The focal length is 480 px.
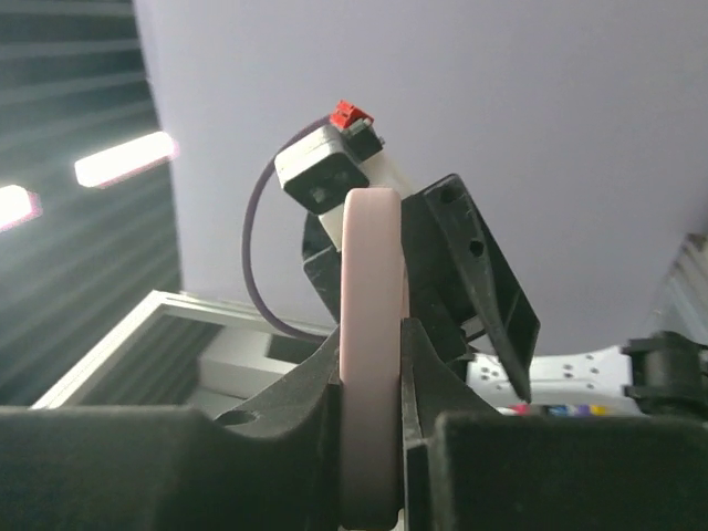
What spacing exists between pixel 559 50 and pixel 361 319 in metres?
0.652

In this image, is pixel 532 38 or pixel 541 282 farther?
pixel 541 282

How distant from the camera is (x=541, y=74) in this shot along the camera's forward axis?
24.99 inches

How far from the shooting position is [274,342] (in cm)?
106.1

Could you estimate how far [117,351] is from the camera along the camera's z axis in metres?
0.868

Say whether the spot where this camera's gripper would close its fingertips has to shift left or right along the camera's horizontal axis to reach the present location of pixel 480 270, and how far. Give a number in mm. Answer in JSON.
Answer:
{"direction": "right", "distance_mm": 56}

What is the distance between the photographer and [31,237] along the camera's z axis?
2.235 meters

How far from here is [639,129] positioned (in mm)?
634

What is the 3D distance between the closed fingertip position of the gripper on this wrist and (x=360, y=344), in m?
0.050

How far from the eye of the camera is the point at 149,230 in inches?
117.12

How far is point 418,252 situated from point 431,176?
0.497 meters

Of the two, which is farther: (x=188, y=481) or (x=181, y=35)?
(x=181, y=35)

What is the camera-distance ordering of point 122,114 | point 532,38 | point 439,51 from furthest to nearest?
point 122,114 → point 439,51 → point 532,38

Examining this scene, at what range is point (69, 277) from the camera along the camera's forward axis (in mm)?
2470

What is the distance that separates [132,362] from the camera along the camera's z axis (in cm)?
302.9

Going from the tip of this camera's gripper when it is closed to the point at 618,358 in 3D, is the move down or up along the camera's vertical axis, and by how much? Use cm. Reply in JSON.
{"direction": "down", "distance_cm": 8.5}

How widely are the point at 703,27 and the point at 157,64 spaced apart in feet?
2.555

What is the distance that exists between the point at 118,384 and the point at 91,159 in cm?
135.1

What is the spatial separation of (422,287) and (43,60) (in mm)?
2438

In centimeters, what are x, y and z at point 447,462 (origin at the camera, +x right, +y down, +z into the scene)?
(0.6, 1.3, 3.2)

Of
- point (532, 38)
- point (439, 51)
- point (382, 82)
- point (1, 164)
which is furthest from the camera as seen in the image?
point (1, 164)

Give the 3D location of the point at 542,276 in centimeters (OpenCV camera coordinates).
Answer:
(32.2, 1.8, 79.0)

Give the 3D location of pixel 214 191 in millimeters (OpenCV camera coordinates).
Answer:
(-243, -129, 868)

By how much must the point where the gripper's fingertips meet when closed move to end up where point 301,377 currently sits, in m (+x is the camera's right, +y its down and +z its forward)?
(-0.019, 0.004, -0.054)

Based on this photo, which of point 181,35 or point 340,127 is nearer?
point 340,127

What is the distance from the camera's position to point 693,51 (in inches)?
22.44

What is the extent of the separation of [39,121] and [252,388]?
7.327 feet
